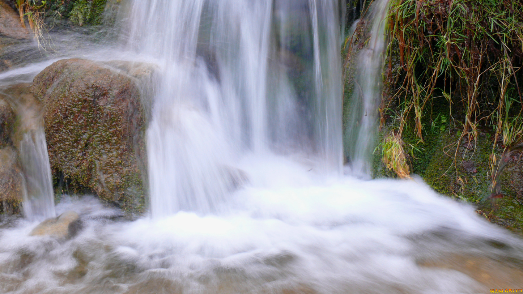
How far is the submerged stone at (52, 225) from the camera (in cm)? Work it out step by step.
Opposite edges: (30, 234), (78, 214)
True size: about 40.5 cm
Size in pixels = sqrt((78 - 30)^2 + (234 - 214)^2) = 52 px
Focal length: about 360 px
Distance = focal length * true size / size in pixels = 360 * 40.5 / 52 = 280.4 cm
